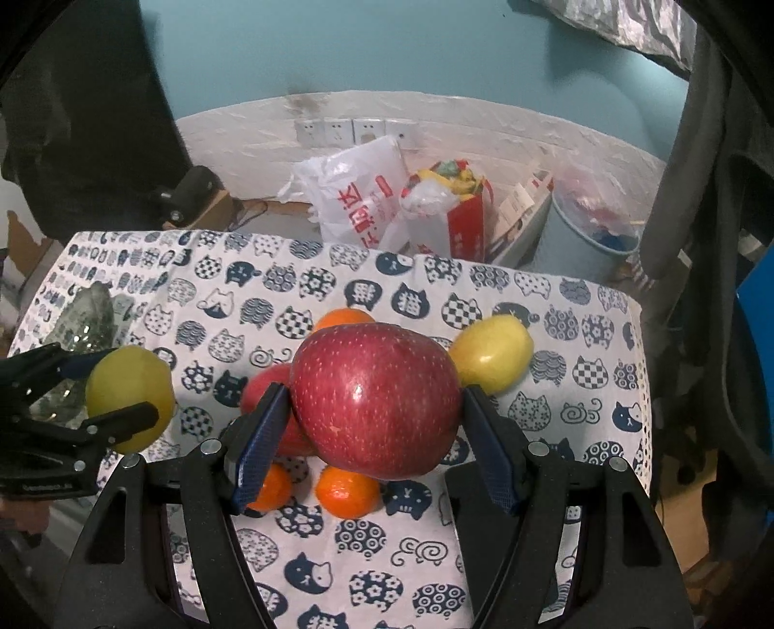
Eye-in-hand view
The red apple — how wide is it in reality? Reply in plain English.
To grasp the red apple, the gripper must open about 6.3 cm.

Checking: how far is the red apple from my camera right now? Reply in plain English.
The camera is separated from the red apple by 9.2 cm.

